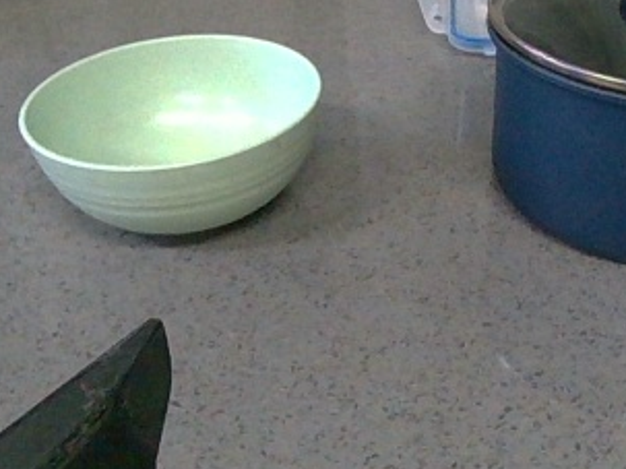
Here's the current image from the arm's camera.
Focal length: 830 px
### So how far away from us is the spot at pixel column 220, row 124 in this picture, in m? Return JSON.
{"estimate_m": 0.445}

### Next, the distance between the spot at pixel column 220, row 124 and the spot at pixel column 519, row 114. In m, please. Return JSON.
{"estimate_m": 0.167}

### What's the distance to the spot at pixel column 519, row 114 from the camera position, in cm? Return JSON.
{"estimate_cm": 35.6}

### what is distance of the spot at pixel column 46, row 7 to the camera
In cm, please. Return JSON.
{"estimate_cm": 66.7}

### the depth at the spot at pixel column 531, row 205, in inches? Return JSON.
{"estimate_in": 14.7}

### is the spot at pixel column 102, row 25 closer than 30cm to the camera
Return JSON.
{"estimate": false}

